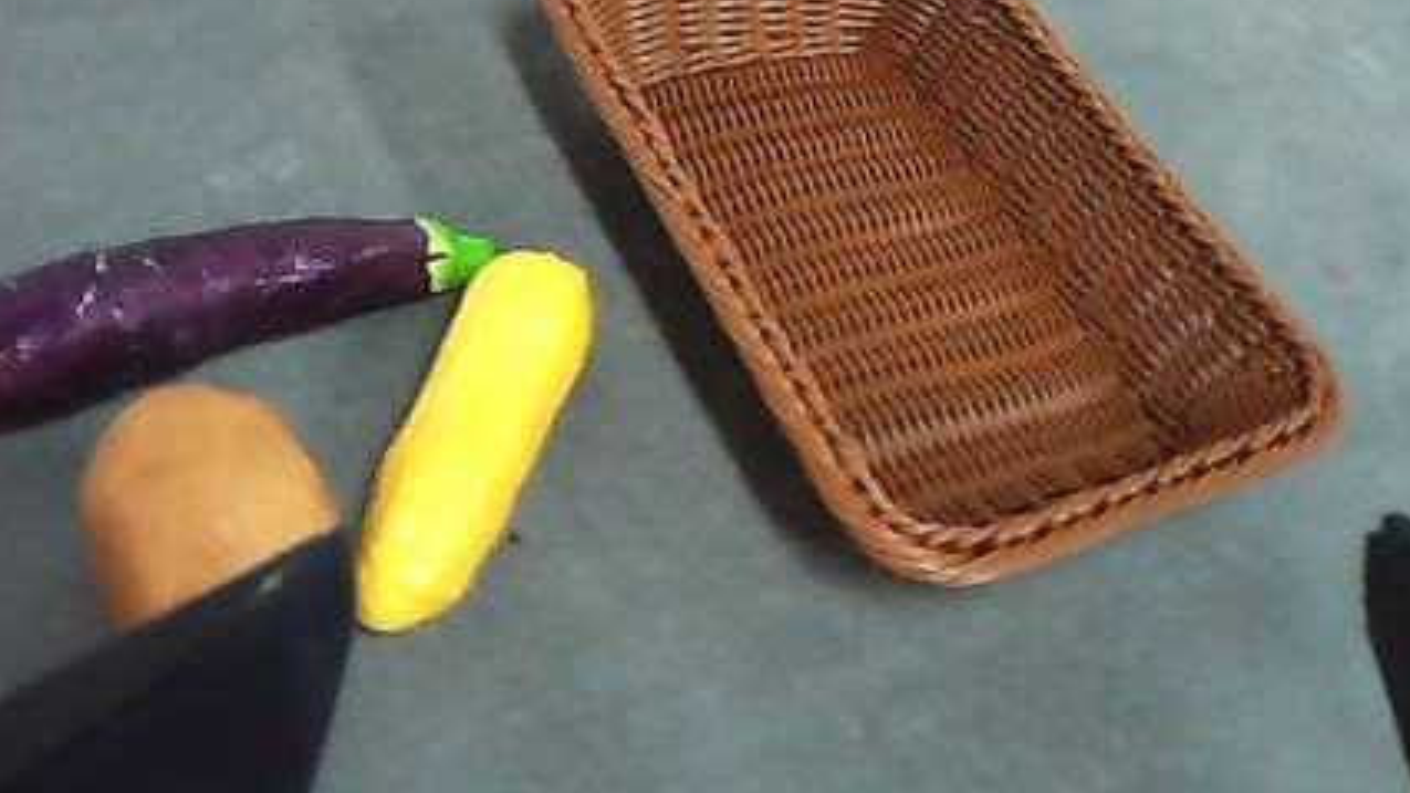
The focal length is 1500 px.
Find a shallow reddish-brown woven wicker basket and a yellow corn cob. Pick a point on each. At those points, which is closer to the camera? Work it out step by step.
Shallow reddish-brown woven wicker basket: at (923, 217), depth ≈ 58.8 cm
Yellow corn cob: at (469, 432), depth ≈ 43.0 cm
Depths: 43.0 < 58.8
Closer: yellow corn cob
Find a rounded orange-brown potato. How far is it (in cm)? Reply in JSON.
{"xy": [204, 496], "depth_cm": 37.1}
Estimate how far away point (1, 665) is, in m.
0.388
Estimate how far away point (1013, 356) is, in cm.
54.8
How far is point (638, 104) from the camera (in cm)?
50.3
